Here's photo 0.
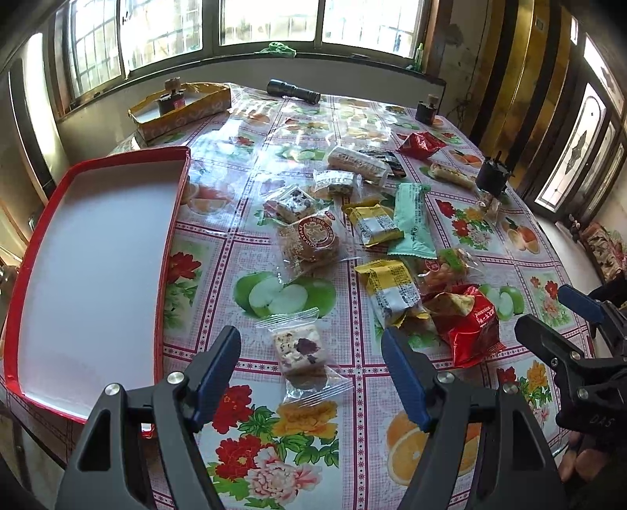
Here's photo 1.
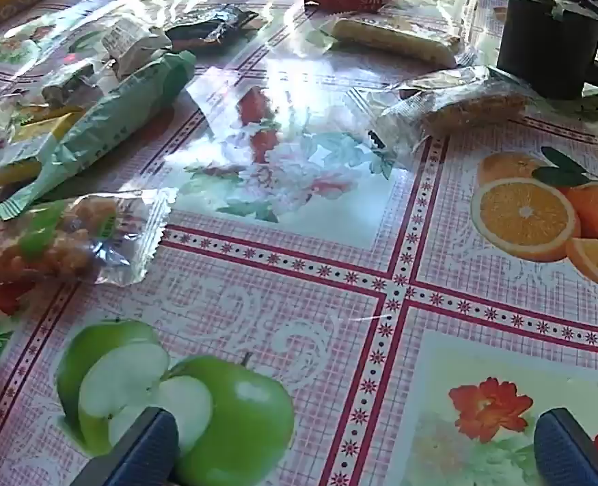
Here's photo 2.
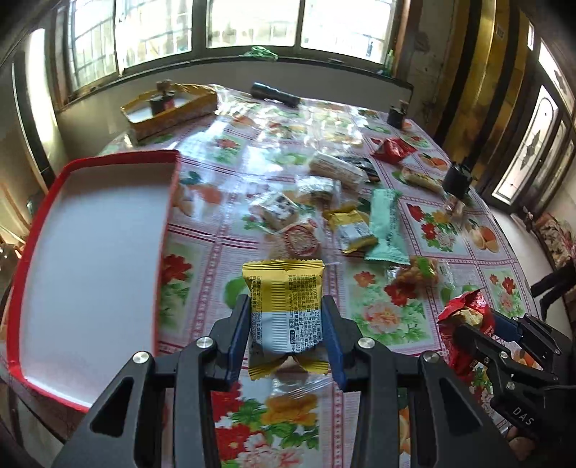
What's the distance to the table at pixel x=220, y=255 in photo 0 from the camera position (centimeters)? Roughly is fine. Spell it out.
twenty-two centimetres
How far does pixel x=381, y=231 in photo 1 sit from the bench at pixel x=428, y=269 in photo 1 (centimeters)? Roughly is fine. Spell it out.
two centimetres
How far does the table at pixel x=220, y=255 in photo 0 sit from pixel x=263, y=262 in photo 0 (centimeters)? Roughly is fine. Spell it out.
four centimetres
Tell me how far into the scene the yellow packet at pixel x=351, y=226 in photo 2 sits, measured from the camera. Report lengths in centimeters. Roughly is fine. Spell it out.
twenty-five centimetres
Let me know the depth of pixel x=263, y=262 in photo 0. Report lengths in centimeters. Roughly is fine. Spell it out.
twenty-two centimetres
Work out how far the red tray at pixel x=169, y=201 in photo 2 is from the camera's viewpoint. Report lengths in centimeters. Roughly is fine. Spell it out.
twenty centimetres
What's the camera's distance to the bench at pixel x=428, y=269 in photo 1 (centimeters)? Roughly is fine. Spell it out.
fourteen centimetres
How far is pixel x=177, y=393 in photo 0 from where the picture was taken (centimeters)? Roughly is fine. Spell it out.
six centimetres
